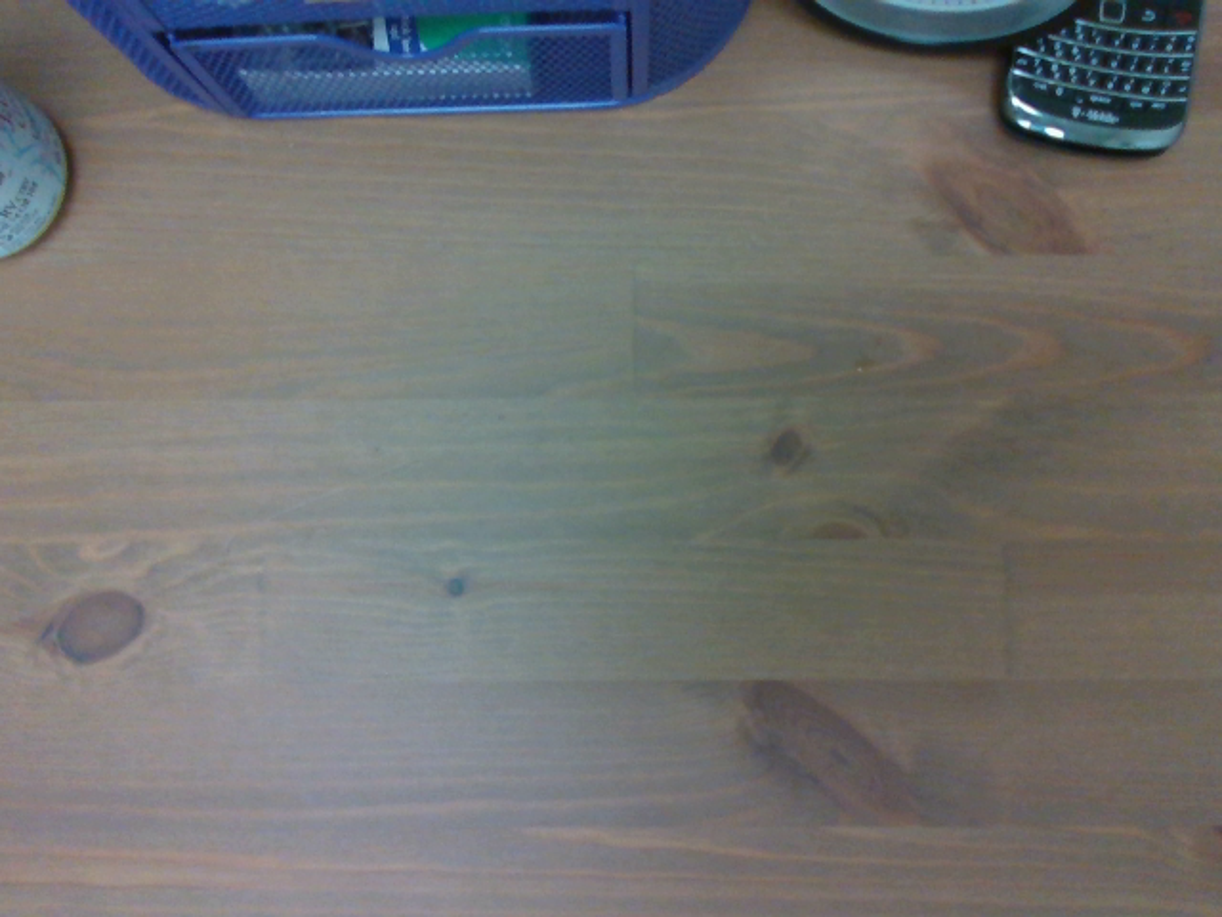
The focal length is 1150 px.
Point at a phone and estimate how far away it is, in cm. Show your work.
Location: (1114, 75)
Edge pixels: (1005, 76), (1192, 76)
Span in the image = 1192 − 1005 = 187 px
Actual span ≈ 5.9 cm
Depth = focal length × actual span / span in the image = 1150 × 5.9 / 187 = 36.3 cm
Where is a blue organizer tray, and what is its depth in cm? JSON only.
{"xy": [442, 58], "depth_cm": 35.2}
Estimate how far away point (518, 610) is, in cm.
37.1
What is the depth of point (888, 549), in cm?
37.1
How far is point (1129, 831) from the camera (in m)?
0.362
